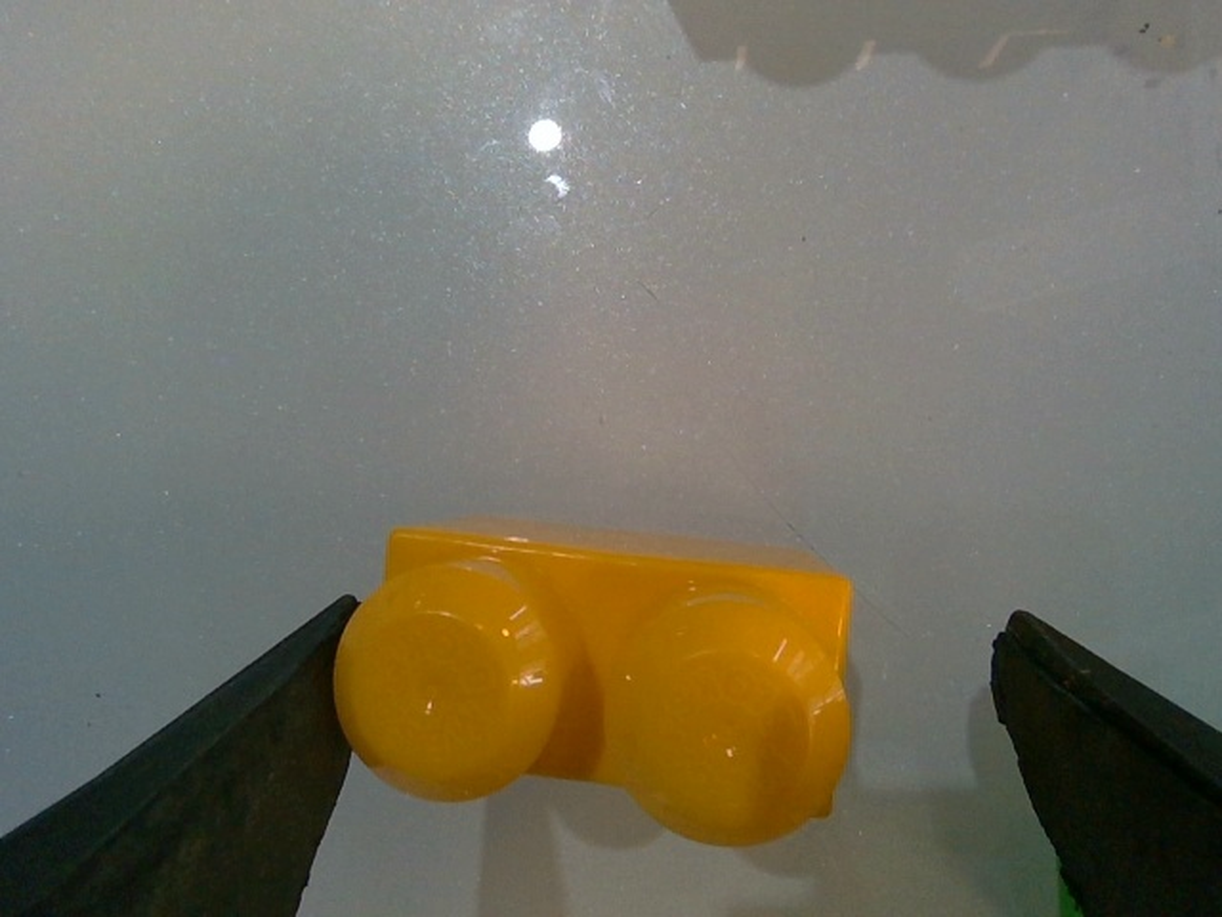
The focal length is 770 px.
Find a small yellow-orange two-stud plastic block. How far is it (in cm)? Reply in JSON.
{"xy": [669, 669], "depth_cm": 7.8}
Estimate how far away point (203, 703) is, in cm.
7.7
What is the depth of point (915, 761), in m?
0.131
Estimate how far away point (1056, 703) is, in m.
0.088
